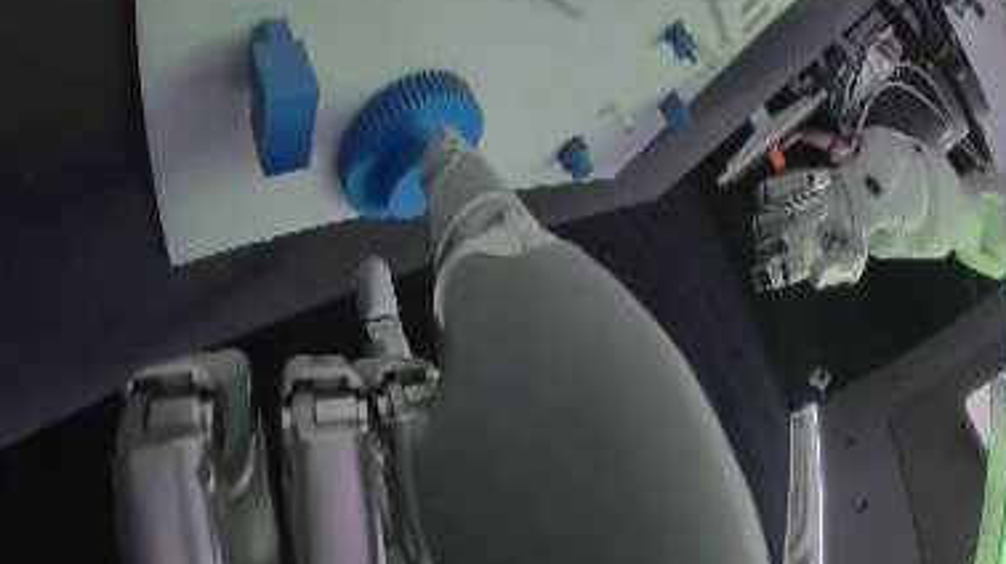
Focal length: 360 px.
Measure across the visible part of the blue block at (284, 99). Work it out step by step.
True size: about 3.2 cm
Edge pixels: (278, 16), (290, 170)
Size in the image = sqrt((290 - 278)^2 + (170 - 16)^2) = 154 px
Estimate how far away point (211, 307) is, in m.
0.158
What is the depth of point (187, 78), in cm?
6.4
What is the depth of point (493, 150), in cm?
18.7
